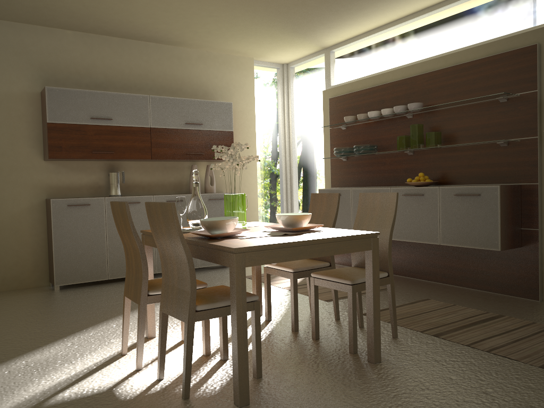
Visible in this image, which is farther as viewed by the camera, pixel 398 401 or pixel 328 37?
pixel 328 37

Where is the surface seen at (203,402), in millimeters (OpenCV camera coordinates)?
(-349, 1005, 2387)

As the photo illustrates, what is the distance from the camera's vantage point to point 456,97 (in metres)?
4.77

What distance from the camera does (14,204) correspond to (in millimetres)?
5272

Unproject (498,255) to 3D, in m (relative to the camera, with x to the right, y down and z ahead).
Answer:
(2.15, 0.49, 4.46)

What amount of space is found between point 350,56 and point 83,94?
3.37 metres

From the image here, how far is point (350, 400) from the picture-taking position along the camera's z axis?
93.0 inches

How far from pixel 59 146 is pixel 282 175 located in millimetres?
3356

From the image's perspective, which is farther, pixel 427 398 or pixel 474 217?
pixel 474 217

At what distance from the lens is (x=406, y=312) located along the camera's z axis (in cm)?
393

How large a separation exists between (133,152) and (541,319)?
14.8 feet

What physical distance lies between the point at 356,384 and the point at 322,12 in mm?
4093

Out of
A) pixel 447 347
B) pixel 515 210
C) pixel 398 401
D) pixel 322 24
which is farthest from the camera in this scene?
pixel 322 24

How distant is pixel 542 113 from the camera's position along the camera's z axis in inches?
162

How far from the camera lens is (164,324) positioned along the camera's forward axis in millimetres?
2689

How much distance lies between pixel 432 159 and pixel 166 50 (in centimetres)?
367

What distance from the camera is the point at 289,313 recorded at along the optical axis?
4020 mm

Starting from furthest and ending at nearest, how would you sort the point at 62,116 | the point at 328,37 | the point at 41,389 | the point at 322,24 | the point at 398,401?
1. the point at 328,37
2. the point at 322,24
3. the point at 62,116
4. the point at 41,389
5. the point at 398,401

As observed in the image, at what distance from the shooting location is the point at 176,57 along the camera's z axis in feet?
20.7

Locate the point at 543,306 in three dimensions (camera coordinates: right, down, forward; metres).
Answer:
(2.31, 0.87, 4.01)

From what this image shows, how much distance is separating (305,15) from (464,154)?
232 centimetres

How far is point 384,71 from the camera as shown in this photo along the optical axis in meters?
5.73

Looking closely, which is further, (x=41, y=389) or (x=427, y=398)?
(x=41, y=389)
